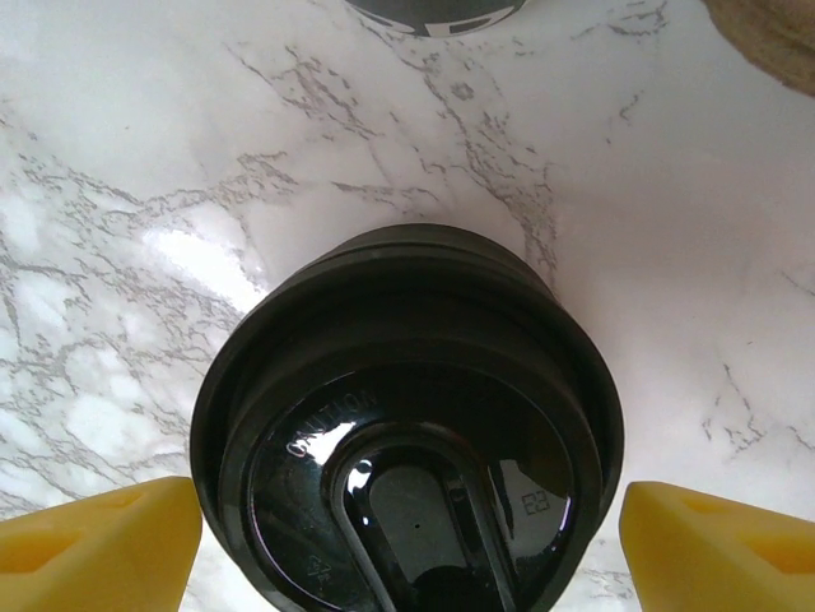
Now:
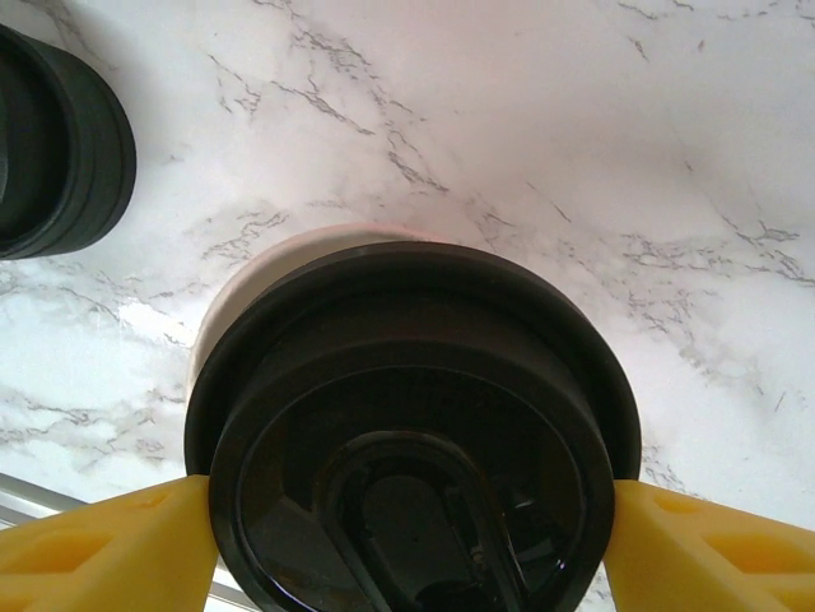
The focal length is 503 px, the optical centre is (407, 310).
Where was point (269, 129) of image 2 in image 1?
[749, 477]
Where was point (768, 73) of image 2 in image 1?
out of view
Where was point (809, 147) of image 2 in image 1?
out of view
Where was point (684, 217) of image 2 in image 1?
out of view
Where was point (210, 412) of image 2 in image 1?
on the gripper
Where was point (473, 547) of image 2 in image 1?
moved
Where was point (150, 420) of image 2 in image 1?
out of view
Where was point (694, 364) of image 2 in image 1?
out of view
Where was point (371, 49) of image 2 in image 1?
out of view
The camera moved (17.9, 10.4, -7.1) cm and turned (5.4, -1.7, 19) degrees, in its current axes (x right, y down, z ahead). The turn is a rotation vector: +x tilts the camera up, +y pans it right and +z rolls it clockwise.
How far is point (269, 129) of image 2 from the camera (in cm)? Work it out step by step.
In image 1: (749, 477)
Lens distortion: small
Corrected for the turn = (749, 477) rotated by (-5.4, 1.7, -19) degrees = (826, 404)
Disparity in x = 826 - 269 = 557 px
Pixels from centre = 826 - 407 = 419 px
Depth = (focal length × move right - pixels from centre × move ahead) / disparity = (503 × 17.9 - 419 × (-7.1)) / 557 = (9003.7 - (-2974.9)) / 557 = 11978.6 / 557 = 21.5 cm
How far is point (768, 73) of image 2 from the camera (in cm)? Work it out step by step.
In image 1: out of view, so can't triangulate
Estimated depth ≈ 19.9 cm
